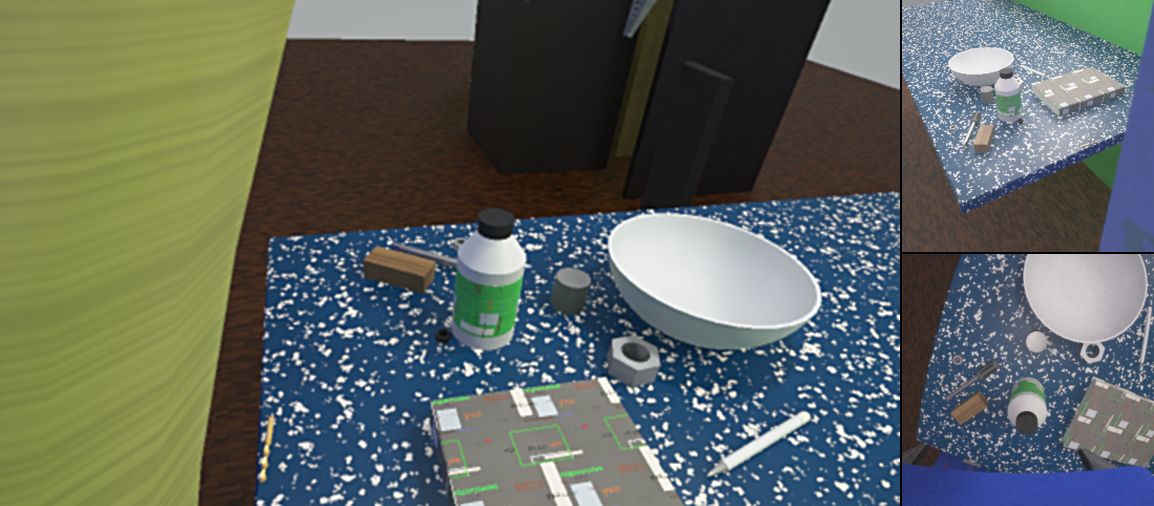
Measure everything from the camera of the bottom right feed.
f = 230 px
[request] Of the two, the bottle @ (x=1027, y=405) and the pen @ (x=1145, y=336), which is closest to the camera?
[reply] Depth-wise, of the bottle @ (x=1027, y=405) and the pen @ (x=1145, y=336), the nearer is the bottle.
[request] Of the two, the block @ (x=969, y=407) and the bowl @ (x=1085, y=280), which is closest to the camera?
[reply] Depth-wise, of the block @ (x=969, y=407) and the bowl @ (x=1085, y=280), the nearer is the bowl.
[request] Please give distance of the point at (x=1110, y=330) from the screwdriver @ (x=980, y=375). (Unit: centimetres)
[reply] The straight-line distance between the point at (x=1110, y=330) and the screwdriver @ (x=980, y=375) is 23 cm.
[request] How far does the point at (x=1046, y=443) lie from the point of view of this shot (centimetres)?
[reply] The depth of the point at (x=1046, y=443) is 45 cm.
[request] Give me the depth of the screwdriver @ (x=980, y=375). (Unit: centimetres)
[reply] The distance between the lens and the screwdriver @ (x=980, y=375) is 39 cm.
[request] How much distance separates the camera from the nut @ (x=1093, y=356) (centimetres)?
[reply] Judging by eye, the nut @ (x=1093, y=356) is 38 cm from the camera.
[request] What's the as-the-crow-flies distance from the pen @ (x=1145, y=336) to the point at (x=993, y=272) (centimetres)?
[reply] The segment joining the pen @ (x=1145, y=336) and the point at (x=993, y=272) has a length of 29 cm.
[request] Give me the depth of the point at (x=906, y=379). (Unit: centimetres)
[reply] The range from the camera to the point at (x=906, y=379) is 115 cm.
